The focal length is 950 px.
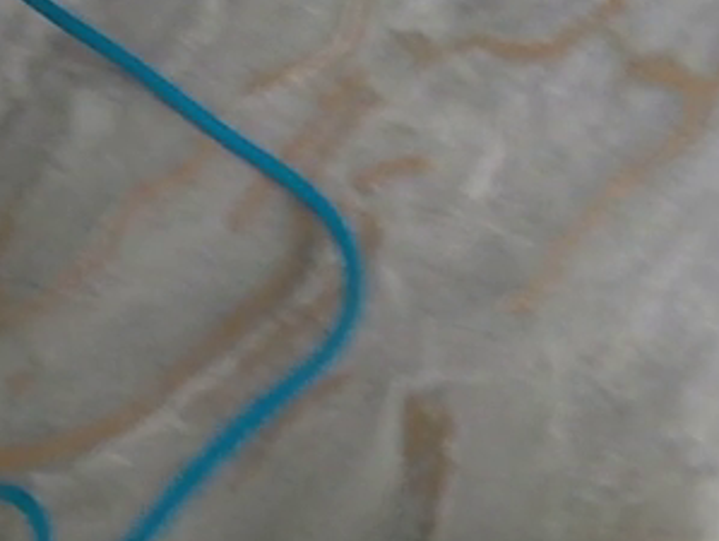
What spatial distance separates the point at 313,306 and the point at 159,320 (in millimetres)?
17

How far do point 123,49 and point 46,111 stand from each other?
0.037 feet

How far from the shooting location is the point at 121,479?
103 millimetres

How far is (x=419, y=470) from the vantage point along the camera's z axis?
104 millimetres

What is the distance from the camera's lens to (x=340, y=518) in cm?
10.4

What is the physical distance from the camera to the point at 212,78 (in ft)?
0.35

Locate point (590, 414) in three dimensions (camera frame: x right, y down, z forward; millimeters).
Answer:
(24, 16, 105)

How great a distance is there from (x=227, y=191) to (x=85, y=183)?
16mm

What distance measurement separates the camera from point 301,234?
0.345 ft

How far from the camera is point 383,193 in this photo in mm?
106

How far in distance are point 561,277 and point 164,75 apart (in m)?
0.05

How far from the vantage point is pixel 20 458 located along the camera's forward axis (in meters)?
0.10

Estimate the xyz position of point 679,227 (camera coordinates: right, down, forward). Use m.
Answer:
(0.034, -0.005, 0.106)

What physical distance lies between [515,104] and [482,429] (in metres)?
0.04

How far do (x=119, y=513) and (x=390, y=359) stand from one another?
0.04 m

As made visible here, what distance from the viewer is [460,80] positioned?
10.6cm

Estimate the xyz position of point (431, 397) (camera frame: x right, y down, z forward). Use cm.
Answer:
(0.8, 1.4, 10.5)

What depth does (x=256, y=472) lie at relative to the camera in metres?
0.10
